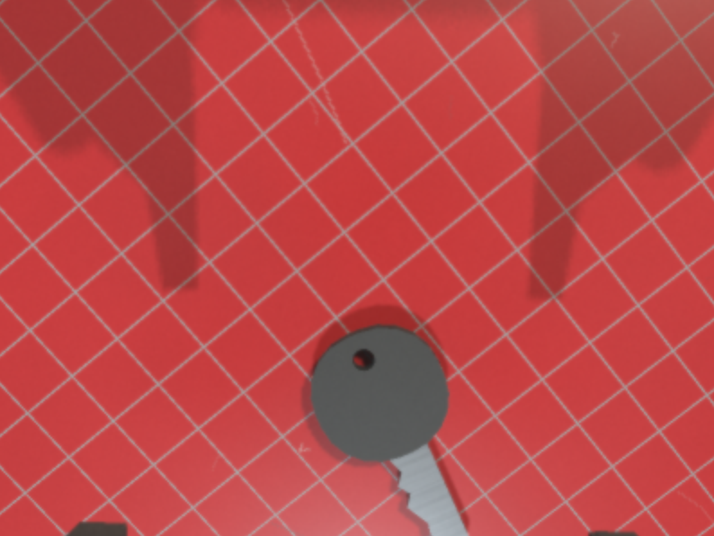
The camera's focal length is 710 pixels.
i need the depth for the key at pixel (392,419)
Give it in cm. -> Roughly 12.6 cm from the viewpoint.
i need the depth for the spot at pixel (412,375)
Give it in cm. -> Roughly 12.5 cm from the viewpoint.
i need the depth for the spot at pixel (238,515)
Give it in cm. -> Roughly 13.3 cm from the viewpoint.
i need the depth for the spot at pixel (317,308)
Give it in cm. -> Roughly 12.7 cm from the viewpoint.
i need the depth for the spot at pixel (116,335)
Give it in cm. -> Roughly 12.9 cm from the viewpoint.
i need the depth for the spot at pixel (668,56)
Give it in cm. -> Roughly 12.0 cm from the viewpoint.
